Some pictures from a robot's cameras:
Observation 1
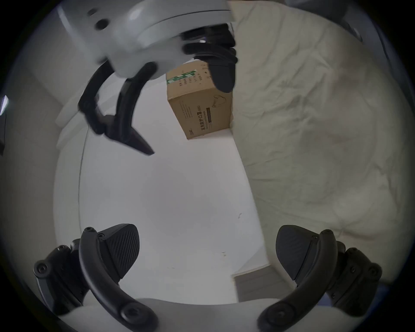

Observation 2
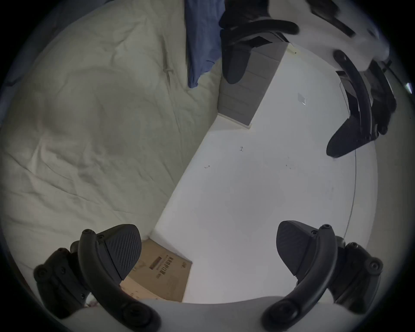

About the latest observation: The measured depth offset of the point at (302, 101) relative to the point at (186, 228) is 0.33 meters.
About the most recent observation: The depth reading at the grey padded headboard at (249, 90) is 0.78 meters.
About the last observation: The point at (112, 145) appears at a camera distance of 0.27 meters.
